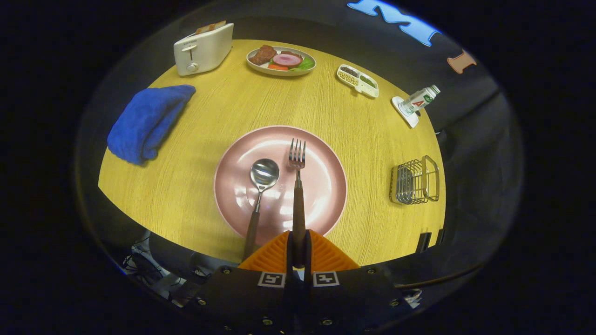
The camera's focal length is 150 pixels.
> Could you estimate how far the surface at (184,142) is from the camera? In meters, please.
0.232 meters
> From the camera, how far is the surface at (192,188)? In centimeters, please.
22.6 centimeters
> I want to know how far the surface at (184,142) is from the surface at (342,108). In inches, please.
15.1 inches
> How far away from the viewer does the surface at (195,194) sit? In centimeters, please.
22.6 centimeters
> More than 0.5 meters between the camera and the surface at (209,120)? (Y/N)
N
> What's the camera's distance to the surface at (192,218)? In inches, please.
8.4 inches
